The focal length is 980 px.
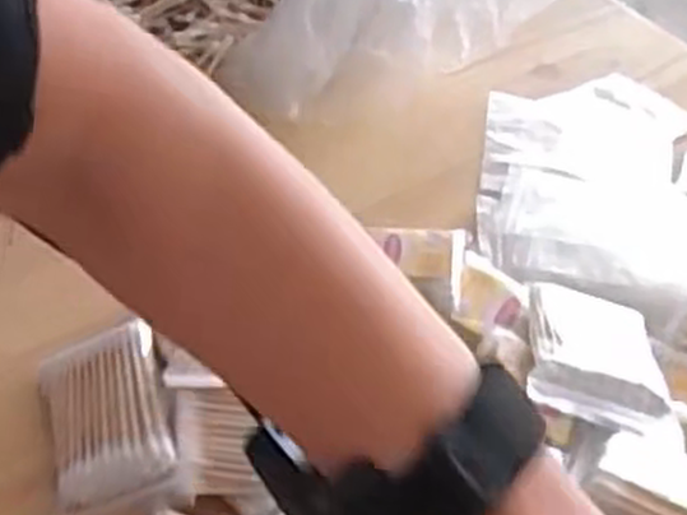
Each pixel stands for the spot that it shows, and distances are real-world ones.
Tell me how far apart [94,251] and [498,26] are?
1.386 feet

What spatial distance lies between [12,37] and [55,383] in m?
0.24

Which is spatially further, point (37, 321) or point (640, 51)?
point (640, 51)

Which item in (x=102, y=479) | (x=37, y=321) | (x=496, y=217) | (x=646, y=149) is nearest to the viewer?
(x=102, y=479)

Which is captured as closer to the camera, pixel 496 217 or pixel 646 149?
pixel 496 217

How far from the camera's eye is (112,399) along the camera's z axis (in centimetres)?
41.9

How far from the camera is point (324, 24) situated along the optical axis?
546 mm

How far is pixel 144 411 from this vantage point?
41.3 cm

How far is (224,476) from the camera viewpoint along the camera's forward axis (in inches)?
16.21

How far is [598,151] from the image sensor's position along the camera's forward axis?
639 mm

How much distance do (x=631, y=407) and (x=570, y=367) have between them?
2.9cm

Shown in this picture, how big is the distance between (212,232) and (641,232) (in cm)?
38.8

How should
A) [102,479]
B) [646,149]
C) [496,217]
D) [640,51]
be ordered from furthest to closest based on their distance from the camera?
[640,51]
[646,149]
[496,217]
[102,479]

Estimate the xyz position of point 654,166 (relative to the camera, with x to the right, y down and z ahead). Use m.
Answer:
(0.183, -0.056, 0.635)

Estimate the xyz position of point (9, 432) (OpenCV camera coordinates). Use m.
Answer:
(-0.148, 0.078, 0.419)

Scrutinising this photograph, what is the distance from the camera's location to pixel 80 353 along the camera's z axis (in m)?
0.44

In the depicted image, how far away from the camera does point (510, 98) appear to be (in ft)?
2.21

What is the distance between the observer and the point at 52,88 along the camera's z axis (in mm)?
235

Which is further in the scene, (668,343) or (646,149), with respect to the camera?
(646,149)

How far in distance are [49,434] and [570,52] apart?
480mm

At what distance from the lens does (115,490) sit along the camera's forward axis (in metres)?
0.40

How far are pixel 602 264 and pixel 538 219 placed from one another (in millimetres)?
43

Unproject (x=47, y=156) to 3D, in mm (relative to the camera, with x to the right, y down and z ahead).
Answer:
(-75, -26, 240)
